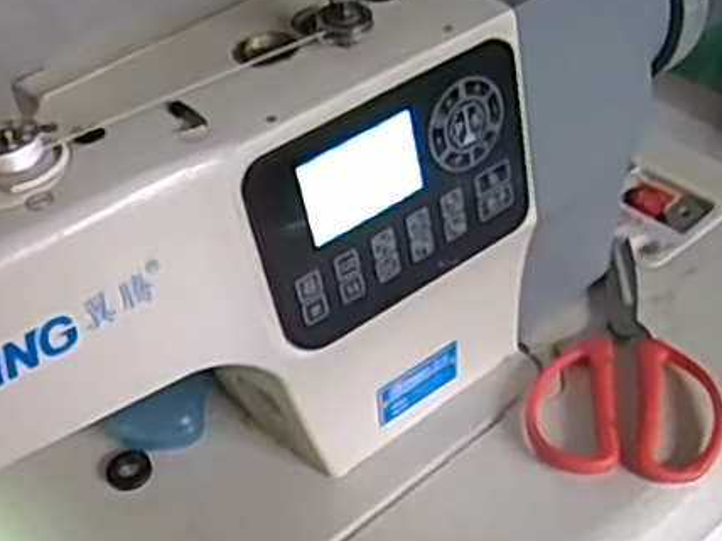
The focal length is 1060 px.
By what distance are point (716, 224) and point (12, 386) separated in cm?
47.9

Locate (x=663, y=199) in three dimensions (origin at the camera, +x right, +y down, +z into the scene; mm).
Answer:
(208, -48, 727)

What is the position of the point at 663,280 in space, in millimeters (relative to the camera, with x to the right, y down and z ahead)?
(194, 7, 676)

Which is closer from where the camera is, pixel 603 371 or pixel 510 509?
pixel 510 509

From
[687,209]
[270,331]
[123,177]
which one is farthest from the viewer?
[687,209]

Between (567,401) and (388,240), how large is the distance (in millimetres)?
173

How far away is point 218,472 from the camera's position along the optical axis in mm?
581

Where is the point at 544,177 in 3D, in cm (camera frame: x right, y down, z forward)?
(11.2, -5.6, 64.8)

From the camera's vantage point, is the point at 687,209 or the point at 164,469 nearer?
the point at 164,469

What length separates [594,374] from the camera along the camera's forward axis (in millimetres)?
606

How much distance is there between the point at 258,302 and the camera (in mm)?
463

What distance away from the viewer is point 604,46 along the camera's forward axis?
58.9 centimetres

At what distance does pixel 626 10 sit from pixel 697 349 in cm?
20.2

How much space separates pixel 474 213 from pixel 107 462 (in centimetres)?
25.5

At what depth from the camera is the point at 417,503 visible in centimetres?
55.5

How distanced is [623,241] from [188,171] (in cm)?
36.9

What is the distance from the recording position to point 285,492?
569 millimetres

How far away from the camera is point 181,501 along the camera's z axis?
1.868 ft

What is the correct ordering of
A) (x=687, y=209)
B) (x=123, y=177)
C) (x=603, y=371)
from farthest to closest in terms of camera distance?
(x=687, y=209), (x=603, y=371), (x=123, y=177)

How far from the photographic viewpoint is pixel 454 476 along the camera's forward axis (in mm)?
564

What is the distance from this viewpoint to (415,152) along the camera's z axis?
0.477 m

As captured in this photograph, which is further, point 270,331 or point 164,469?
point 164,469

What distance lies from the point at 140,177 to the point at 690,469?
12.85 inches
